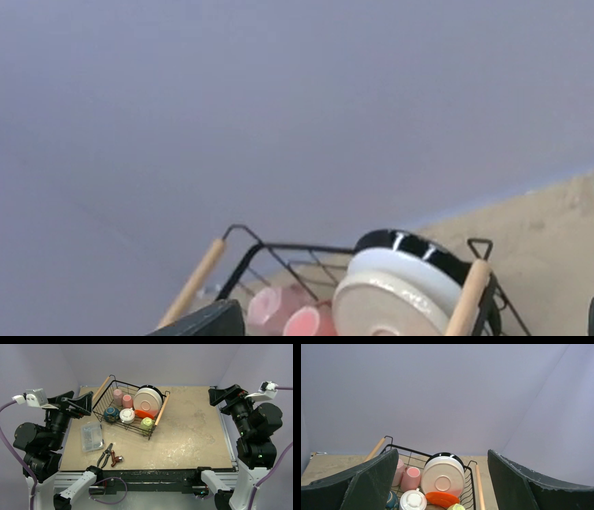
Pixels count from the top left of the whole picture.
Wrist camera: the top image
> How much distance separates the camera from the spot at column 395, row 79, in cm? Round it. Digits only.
77
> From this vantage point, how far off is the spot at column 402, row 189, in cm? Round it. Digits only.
91
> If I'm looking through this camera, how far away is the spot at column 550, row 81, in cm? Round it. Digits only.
72
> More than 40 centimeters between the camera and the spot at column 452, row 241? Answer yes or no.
yes
